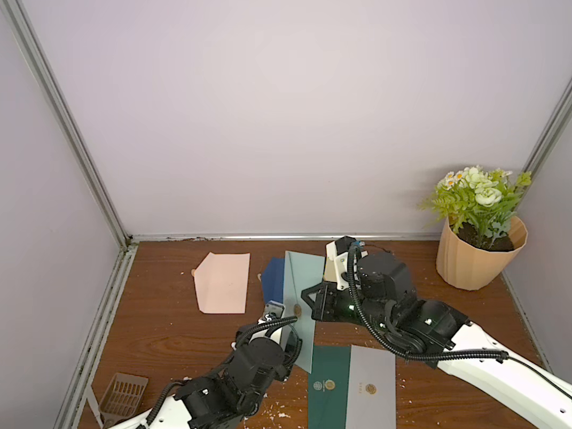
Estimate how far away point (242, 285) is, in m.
1.116
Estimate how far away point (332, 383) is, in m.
0.925
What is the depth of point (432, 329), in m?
0.515
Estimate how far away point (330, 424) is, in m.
0.863
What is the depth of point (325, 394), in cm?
90.6
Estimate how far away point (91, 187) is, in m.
1.082
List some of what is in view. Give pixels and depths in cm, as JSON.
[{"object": "pink envelope", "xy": [221, 280], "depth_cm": 112.9}, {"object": "green plant white flowers", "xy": [479, 200], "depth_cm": 89.7}, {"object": "ribbed terracotta plant pot", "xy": [464, 265], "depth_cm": 100.9}]
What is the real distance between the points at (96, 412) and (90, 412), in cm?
2.0
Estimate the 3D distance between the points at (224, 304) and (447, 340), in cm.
68.9
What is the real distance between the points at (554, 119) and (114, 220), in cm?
121.8
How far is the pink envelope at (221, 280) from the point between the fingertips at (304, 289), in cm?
45.8
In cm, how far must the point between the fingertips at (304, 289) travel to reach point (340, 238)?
12.6
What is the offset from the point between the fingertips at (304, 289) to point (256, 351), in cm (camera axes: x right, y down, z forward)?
-7.7, 8.2, -16.2
